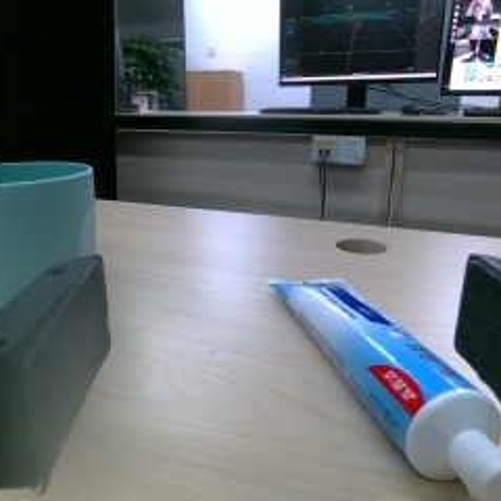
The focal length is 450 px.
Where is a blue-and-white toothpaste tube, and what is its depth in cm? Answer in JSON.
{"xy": [439, 418], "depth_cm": 15.7}
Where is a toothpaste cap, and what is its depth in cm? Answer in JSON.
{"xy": [485, 466], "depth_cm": 14.1}
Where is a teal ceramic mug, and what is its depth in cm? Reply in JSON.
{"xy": [9, 211], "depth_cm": 21.1}
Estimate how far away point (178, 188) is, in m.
1.654
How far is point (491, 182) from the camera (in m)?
1.303
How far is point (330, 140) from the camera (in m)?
1.395
